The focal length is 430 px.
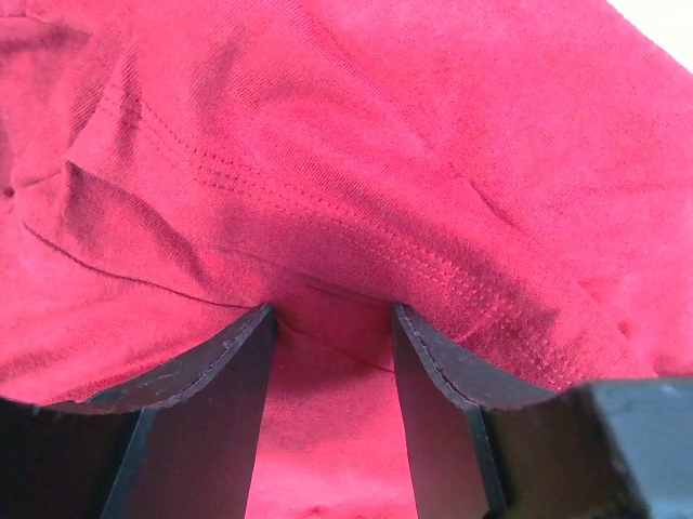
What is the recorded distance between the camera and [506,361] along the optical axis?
144mm

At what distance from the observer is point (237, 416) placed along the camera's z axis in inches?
4.01

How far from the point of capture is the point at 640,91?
12.1 centimetres

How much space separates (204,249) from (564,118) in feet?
0.385

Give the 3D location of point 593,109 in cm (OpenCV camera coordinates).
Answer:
(7.2, -4.6, 12.3)

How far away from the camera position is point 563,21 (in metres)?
0.117

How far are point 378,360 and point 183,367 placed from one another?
78 mm

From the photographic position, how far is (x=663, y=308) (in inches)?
5.70

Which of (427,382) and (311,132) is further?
(311,132)

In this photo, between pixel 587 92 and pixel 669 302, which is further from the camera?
pixel 669 302

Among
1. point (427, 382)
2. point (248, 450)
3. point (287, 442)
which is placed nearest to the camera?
point (427, 382)

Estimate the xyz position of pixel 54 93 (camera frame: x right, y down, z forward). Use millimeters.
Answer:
(-89, -52, 127)

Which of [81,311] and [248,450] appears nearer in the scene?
[248,450]

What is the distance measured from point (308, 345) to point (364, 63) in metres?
0.093

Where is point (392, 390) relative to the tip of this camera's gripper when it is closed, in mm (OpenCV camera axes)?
(22, 30, 6)

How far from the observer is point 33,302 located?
5.76 inches

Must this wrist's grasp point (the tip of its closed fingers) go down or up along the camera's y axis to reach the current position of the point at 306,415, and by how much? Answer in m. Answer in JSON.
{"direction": "down", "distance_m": 0.040}

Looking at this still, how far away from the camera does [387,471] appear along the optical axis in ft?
0.546

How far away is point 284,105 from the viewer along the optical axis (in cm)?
12.1

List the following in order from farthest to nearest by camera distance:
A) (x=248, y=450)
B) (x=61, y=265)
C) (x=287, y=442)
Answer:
1. (x=287, y=442)
2. (x=61, y=265)
3. (x=248, y=450)

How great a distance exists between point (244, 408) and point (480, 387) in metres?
0.063

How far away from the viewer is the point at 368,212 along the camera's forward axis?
12.6 centimetres

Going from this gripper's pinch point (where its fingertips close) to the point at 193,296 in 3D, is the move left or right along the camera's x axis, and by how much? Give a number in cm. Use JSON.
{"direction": "left", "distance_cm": 4.7}

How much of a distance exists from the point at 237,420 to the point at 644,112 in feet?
0.464

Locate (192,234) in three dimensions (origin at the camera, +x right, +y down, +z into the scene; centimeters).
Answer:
(-4.9, -1.0, 13.2)

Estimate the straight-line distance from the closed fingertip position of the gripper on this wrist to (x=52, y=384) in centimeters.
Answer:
10.5

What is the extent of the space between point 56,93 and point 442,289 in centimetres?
13.2
